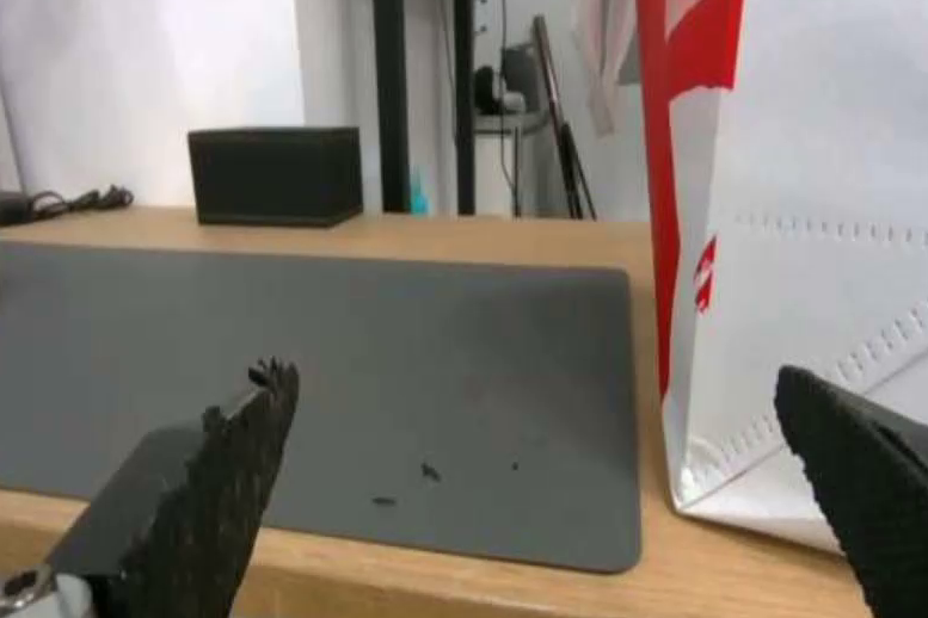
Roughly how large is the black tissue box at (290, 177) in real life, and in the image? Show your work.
True size ≈ 22.7 cm
Opposite edges: (194, 177), (361, 177)
Apparent size = 361 - 194 = 167 px
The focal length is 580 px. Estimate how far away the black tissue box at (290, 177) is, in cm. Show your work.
Depth = focal length × true size / apparent size = 580 × 22.7 / 167 = 78.8 cm
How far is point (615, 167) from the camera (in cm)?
293.7
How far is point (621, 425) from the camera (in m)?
0.336
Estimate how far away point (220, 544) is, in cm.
9.4
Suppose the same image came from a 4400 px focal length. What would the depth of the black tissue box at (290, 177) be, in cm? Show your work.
Depth = focal length × true size / apparent size = 4400 × 22.7 / 167 = 598.1 cm
